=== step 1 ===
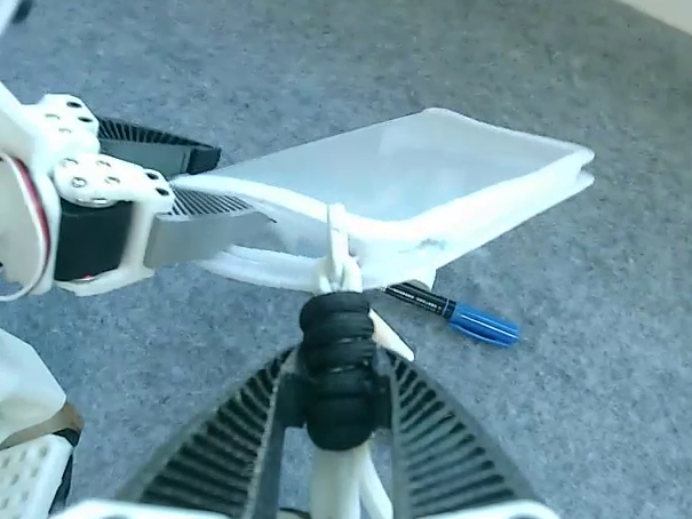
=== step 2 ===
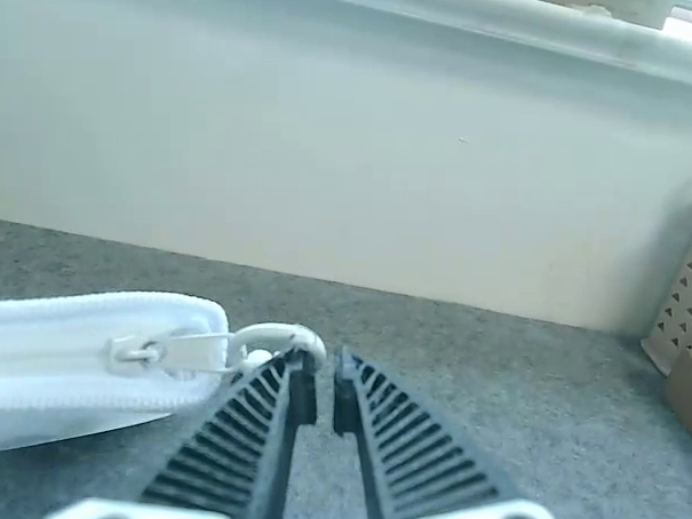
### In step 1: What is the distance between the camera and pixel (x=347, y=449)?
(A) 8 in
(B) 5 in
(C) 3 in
(B)

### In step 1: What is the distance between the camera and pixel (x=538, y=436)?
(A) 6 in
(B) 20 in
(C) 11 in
(C)

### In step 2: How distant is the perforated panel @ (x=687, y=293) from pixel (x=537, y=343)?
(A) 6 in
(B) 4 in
(A)

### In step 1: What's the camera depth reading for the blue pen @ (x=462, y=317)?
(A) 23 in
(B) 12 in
(B)

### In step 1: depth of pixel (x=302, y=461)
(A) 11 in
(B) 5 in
(A)

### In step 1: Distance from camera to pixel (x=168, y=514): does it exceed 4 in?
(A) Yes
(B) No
(B)

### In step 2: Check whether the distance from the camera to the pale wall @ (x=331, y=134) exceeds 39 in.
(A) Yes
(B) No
(B)

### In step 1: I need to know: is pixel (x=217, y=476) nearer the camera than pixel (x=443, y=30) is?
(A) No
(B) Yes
(B)

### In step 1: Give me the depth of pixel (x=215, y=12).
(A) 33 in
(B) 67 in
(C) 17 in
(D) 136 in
(C)

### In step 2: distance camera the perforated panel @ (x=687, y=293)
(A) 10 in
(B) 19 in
(B)

